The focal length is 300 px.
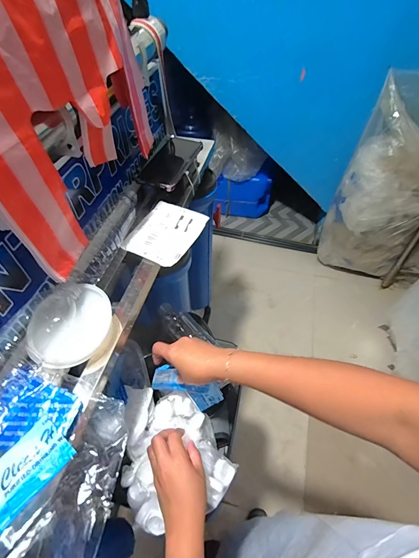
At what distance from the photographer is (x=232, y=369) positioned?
16.05 inches

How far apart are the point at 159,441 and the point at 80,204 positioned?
38.0 centimetres

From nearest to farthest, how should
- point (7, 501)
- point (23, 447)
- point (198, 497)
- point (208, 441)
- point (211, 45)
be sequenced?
point (7, 501) → point (23, 447) → point (198, 497) → point (208, 441) → point (211, 45)

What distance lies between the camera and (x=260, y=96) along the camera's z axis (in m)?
1.372

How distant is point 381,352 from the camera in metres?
1.427

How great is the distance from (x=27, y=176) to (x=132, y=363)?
1.240 ft

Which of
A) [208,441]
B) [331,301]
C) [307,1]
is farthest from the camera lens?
[331,301]

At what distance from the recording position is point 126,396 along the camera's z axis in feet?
1.672

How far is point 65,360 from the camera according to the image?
38.1 centimetres

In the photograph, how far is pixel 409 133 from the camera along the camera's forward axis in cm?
114.2

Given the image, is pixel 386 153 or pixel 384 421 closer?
pixel 384 421

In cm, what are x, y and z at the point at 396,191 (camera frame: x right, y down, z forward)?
(78.7, -36.5, 127.0)

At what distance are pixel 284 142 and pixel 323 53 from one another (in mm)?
382

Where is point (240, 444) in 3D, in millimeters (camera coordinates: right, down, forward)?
(125, 670, 1228)

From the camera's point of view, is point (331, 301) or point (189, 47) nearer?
point (189, 47)

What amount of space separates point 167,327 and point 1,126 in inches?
17.36

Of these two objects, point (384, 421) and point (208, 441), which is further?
point (208, 441)

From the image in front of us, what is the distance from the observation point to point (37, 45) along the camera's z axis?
29.0cm

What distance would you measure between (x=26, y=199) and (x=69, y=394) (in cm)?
22.1

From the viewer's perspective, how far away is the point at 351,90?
49.14 inches

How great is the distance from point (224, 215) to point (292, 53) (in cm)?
97.1

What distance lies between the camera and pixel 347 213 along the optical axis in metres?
1.429

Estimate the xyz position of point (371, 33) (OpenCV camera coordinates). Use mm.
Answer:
(598, -904, 1114)
